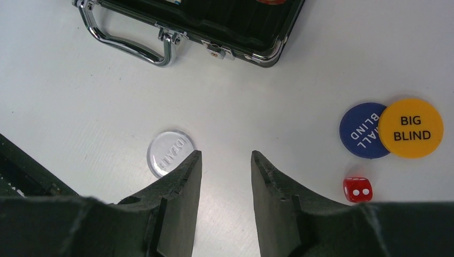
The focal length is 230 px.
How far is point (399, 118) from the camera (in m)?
0.185
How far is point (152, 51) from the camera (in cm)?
24.2
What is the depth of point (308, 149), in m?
0.206
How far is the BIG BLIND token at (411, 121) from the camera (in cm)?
18.4
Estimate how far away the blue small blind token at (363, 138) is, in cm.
19.6
